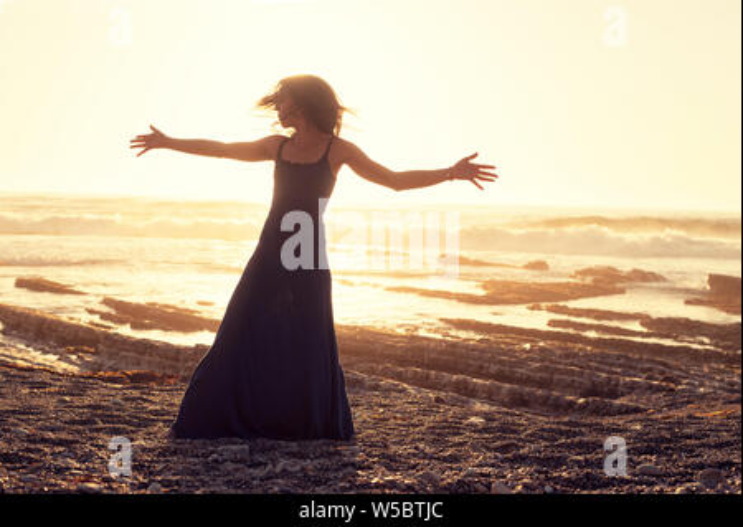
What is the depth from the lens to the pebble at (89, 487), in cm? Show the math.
Opposite edges: (77, 489), (102, 489)
Actual size parallel to the image plane ≈ 14.8 cm
Apparent size = 102 - 77 = 25 px
Focal length ≈ 720 px
Distance from the camera = focal length * actual size / apparent size = 720 * 14.8 / 25 = 426.2 cm
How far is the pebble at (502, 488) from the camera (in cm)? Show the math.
Opposite edges: (490, 489), (512, 490)
Actual size parallel to the image plane ≈ 14.9 cm
Apparent size = sqrt((512 - 490)^2 + (490 - 489)^2) = 22 px
Distance from the camera = focal length * actual size / apparent size = 720 * 14.9 / 22 = 487.6 cm
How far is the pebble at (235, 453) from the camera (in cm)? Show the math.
Opposite edges: (217, 452), (249, 451)
Actual size parallel to the image plane ≈ 22.4 cm
Apparent size = sqrt((249 - 217)^2 + (452 - 451)^2) = 32 px
Distance from the camera = focal length * actual size / apparent size = 720 * 22.4 / 32 = 504.0 cm
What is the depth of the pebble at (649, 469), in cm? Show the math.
Opposite edges: (636, 469), (661, 470)
Actual size parallel to the image plane ≈ 19.9 cm
Apparent size = sqrt((661 - 636)^2 + (470 - 469)^2) = 25 px
Distance from the camera = focal length * actual size / apparent size = 720 * 19.9 / 25 = 573.1 cm
